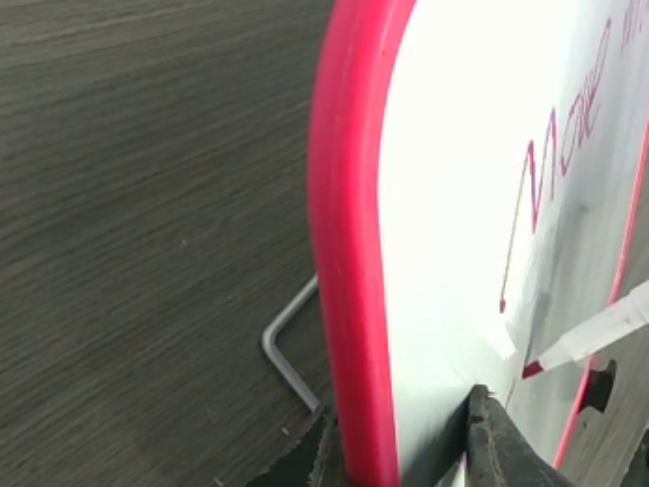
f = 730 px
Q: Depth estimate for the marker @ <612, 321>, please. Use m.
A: That's 0.176 metres.
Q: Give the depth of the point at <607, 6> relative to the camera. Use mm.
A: Somewhere near 187 millimetres.
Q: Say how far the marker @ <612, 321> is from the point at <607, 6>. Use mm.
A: Estimated: 82 millimetres.
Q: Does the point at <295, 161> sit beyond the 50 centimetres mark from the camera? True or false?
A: False.
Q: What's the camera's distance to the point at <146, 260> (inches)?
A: Close to 10.1 inches.
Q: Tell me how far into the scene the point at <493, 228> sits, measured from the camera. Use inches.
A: Somewhere near 5.1 inches.
